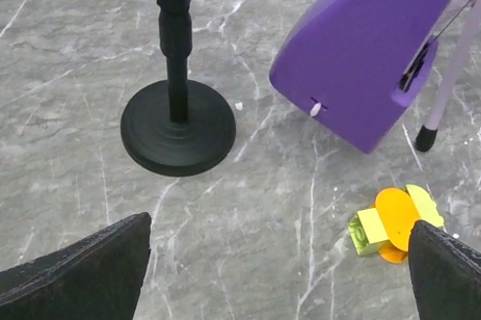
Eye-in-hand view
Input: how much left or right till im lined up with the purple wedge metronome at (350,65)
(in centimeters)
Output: Something like 4.4 cm right.
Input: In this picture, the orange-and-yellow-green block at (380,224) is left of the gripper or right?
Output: Right!
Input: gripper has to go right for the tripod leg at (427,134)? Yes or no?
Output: Yes
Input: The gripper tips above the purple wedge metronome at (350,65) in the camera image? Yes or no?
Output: No.
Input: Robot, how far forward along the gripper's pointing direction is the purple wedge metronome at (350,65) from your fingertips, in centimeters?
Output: Roughly 18.9 cm ahead of the tips.
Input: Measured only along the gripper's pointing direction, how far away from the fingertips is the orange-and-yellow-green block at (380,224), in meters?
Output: 0.137 m forward.
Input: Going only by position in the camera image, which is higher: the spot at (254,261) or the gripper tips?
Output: The gripper tips are higher in the camera image.
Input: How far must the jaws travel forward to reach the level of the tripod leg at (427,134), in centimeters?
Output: Approx. 25.3 cm.
